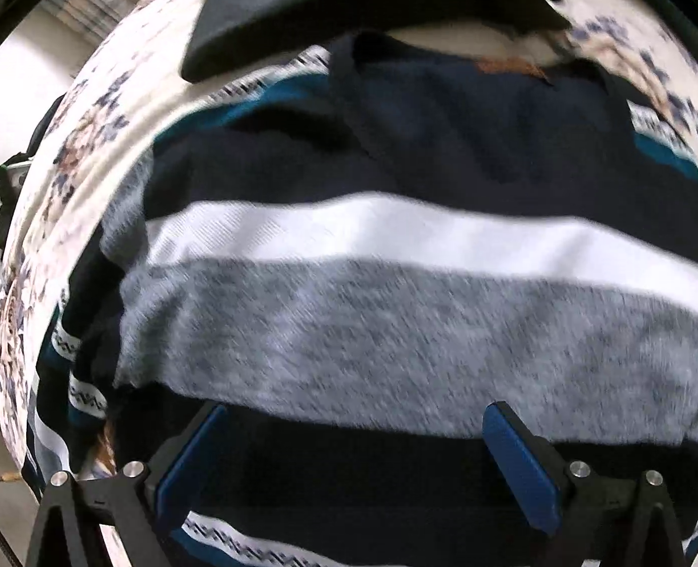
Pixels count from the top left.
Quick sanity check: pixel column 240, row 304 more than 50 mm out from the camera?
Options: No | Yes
Yes

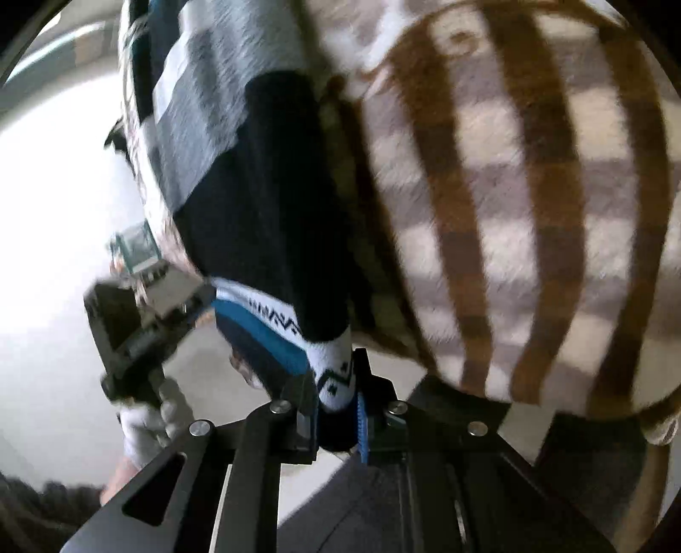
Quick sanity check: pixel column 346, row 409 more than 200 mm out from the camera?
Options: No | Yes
No

